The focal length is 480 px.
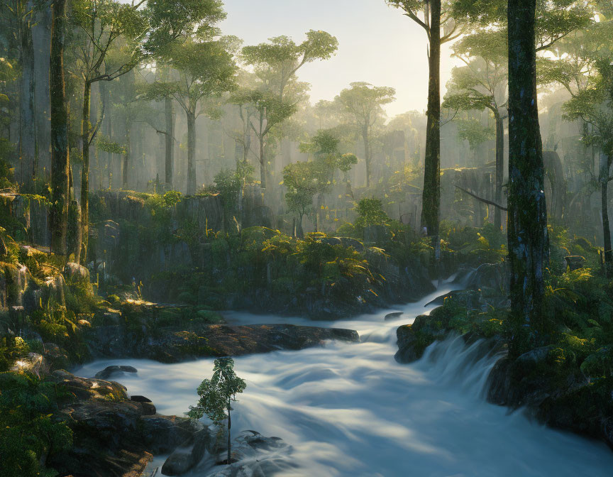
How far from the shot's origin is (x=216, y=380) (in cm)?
679

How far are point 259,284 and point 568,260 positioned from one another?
428 inches

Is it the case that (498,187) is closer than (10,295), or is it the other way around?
(10,295)

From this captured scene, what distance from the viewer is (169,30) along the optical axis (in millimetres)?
23672

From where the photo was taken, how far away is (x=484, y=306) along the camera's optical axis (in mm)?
13469

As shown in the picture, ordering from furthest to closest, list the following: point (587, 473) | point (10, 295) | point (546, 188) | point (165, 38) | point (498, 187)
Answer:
point (546, 188), point (498, 187), point (165, 38), point (10, 295), point (587, 473)

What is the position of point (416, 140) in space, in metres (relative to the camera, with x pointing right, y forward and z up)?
(15.74, 69.00, 14.01)

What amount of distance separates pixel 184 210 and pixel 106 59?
15042 mm

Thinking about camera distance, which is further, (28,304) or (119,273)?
(119,273)

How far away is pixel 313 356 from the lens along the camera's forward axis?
1223cm

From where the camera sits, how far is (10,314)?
9539 mm

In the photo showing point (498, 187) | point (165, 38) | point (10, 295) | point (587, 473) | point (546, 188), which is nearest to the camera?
point (587, 473)

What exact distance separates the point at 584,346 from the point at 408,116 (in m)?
70.1

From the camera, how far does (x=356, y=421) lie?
8406mm

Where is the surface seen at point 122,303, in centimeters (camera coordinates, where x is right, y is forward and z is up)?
(-513, 1338, -181)

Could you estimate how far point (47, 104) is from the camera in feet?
64.5

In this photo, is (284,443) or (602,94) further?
(602,94)

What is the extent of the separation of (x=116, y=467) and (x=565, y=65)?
98.7 feet

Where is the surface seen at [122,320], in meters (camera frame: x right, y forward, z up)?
(-4.75, 12.38, -2.11)

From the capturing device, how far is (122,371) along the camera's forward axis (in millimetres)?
10086

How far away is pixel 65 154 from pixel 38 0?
6.64 metres

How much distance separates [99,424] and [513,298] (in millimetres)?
6909

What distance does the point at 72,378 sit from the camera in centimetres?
825
